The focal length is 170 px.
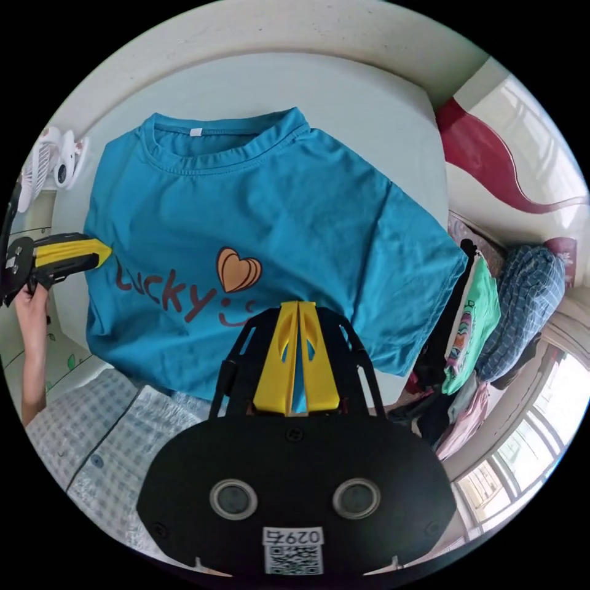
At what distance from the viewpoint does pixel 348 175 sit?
0.15 metres

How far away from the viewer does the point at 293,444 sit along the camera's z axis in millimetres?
41

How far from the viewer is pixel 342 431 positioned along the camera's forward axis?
43mm

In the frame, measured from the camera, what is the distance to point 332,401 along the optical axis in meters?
0.06

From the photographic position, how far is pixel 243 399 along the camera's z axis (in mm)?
59

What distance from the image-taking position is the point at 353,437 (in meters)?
0.04

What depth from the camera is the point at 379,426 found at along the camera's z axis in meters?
0.04

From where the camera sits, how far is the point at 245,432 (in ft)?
0.14
